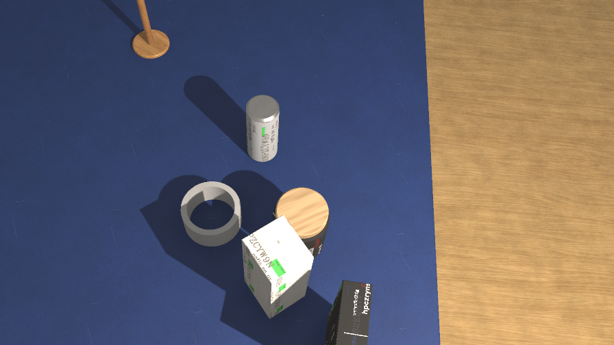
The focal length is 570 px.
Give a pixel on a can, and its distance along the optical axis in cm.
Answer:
(262, 127), 91.0 cm

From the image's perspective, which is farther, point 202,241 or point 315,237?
point 202,241

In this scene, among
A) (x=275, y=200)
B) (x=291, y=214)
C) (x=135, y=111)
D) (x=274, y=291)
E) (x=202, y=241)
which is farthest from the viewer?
(x=135, y=111)

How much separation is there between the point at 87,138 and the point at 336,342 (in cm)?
59.1

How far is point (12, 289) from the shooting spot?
2.866 feet

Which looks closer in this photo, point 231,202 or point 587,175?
point 231,202

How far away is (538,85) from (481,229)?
2.091 ft

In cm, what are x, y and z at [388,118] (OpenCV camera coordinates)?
(15.4, -10.1, 107.5)

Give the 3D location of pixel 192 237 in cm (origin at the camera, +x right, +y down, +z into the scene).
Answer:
(-18.3, 10.4, 91.8)

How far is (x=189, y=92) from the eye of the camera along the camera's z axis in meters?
1.071

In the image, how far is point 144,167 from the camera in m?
0.989

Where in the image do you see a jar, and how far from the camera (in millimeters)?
(305, 215), 839 millimeters

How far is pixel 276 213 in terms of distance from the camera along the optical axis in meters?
0.839

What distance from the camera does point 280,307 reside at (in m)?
0.859

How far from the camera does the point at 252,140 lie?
3.129 ft

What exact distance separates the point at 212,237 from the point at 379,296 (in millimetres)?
279

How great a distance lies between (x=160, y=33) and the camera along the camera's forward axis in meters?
1.123

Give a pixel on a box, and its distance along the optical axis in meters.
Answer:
(276,265), 0.737 meters

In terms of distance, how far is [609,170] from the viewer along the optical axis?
188.7 centimetres

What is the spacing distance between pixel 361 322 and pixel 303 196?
225 millimetres
